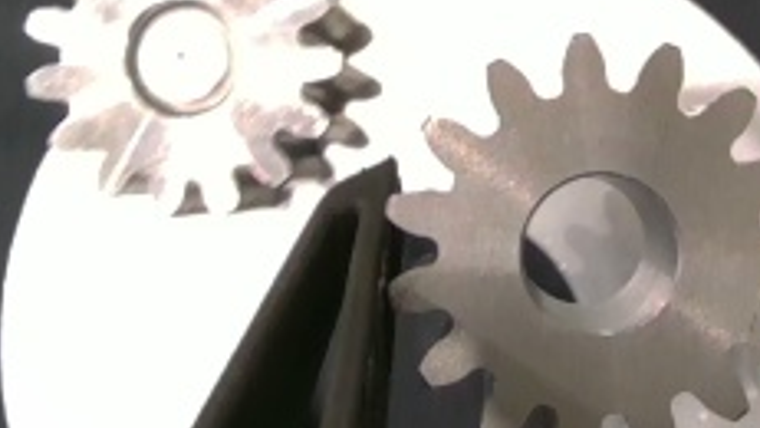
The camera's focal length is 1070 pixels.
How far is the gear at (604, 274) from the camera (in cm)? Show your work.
Real size ≈ 3.7 cm
Endpoints: (586, 37), (616, 417)
Apparent size = √((616 - 586)² + (417 - 37)²) = 381 px
Distance = focal length · real size / apparent size = 1070 · 3.7 / 381 = 10.4 cm
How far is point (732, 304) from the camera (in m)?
0.10
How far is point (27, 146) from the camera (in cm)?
17.5
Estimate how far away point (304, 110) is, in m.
0.14
